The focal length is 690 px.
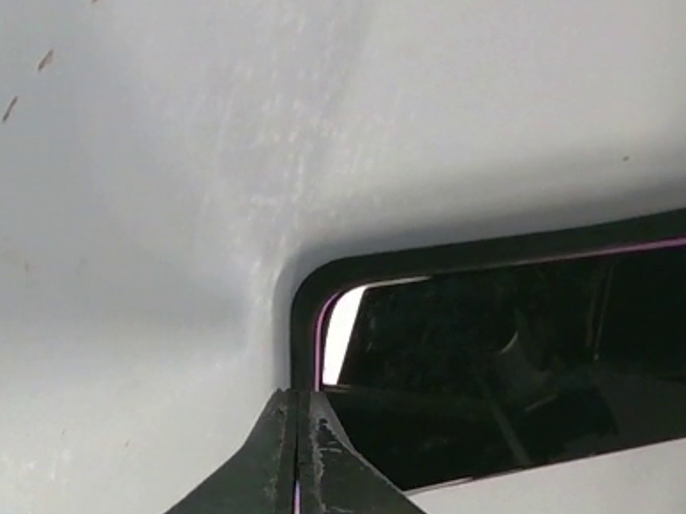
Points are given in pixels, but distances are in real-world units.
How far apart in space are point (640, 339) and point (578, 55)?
86 mm

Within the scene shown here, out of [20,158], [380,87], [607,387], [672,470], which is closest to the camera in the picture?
[20,158]

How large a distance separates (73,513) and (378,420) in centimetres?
8.2

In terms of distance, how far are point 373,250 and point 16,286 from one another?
8.2 centimetres

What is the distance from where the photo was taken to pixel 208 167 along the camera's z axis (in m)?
0.147

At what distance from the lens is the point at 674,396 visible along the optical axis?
22.5cm

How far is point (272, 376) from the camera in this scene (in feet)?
0.574

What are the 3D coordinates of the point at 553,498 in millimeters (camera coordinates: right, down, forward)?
(76, 88, 246)

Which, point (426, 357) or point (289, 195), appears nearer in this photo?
point (289, 195)

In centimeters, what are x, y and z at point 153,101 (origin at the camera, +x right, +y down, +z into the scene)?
(-3.7, -3.0, 13.6)

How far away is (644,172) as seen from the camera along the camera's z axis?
0.198m

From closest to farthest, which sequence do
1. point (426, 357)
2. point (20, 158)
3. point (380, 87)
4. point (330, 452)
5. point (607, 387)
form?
point (330, 452), point (20, 158), point (380, 87), point (426, 357), point (607, 387)

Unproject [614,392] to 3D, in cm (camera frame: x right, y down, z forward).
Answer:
(8.3, 4.2, 21.3)

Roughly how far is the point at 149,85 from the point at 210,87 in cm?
1.2

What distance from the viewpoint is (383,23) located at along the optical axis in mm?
150

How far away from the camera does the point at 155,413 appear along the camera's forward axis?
16.6cm

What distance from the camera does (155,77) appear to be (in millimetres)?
135

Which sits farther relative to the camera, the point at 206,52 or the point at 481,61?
the point at 481,61

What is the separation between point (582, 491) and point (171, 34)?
0.213 meters

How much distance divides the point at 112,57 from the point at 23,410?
80 millimetres

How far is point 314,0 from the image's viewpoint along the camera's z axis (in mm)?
142

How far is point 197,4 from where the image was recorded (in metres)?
0.133

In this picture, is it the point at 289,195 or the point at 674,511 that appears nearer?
the point at 289,195
